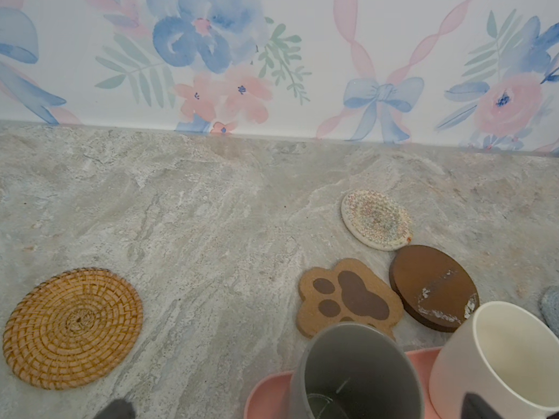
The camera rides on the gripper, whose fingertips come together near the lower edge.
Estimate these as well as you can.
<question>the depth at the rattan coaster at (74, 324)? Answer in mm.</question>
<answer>313 millimetres</answer>
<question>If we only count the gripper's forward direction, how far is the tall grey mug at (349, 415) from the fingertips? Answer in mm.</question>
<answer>133 millimetres</answer>
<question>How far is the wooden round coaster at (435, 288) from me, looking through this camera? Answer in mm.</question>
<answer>418 millimetres</answer>
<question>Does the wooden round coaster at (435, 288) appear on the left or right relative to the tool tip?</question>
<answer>right</answer>
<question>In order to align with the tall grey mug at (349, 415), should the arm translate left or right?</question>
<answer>right</answer>
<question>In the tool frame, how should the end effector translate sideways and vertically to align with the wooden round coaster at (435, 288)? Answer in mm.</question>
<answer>right: 167 millimetres; down: 179 millimetres</answer>
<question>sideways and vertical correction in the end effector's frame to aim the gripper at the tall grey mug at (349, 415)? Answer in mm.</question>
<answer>right: 49 millimetres; down: 193 millimetres</answer>
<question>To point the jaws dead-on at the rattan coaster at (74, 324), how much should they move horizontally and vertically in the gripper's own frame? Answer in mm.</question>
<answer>left: 188 millimetres; down: 138 millimetres</answer>
